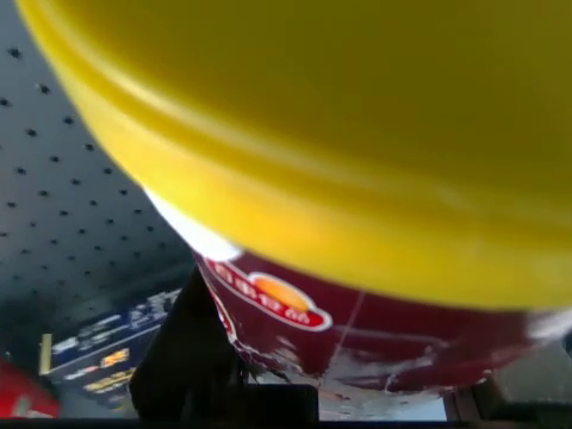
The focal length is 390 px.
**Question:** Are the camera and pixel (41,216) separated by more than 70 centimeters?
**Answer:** No

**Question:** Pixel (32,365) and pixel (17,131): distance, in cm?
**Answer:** About 24.2 centimeters apart.

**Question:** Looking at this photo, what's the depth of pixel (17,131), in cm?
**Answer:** That's 26.4 centimeters.

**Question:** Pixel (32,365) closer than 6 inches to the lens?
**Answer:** No

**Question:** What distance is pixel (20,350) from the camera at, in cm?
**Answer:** Looks like 40.0 centimeters.

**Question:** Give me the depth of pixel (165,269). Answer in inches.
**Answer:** I'd say 15.9 inches.

